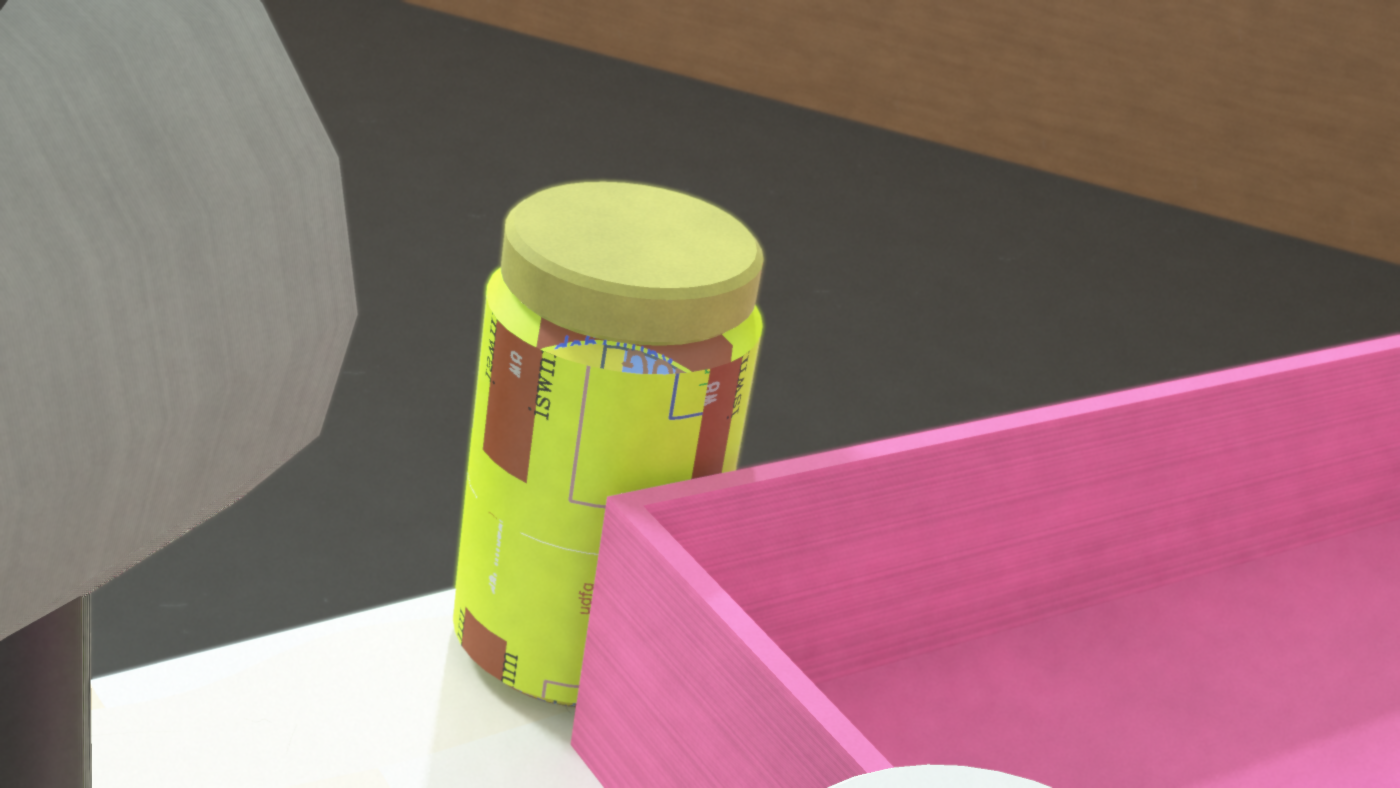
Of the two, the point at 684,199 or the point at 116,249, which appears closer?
the point at 116,249

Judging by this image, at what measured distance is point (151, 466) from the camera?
23.4 centimetres

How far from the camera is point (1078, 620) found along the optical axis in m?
0.557

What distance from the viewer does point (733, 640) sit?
405mm

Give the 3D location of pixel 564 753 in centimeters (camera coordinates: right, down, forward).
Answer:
(-3.4, 9.0, 47.6)

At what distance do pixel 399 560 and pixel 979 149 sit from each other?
152.9cm

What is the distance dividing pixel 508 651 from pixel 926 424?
1.787 m

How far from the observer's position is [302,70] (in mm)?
2933

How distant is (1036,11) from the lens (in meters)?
2.932

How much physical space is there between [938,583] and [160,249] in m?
0.328

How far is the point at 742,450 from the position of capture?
6.969 feet

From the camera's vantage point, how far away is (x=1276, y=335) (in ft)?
8.570

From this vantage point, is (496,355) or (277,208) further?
(496,355)

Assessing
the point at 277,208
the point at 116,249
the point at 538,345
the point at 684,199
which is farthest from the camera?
the point at 684,199

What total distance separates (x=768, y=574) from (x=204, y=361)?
260 mm

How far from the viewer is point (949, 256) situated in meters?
2.681

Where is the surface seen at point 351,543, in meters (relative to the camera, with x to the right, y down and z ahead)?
(-0.342, 0.147, 1.855)

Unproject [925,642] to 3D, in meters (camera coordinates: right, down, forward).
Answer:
(0.063, 0.069, 0.528)

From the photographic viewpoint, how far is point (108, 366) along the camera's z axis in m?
0.220

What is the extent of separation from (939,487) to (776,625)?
0.185 feet

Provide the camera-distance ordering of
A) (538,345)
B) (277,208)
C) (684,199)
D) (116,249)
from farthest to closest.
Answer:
(684,199) → (538,345) → (277,208) → (116,249)

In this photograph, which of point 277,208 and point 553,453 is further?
point 553,453
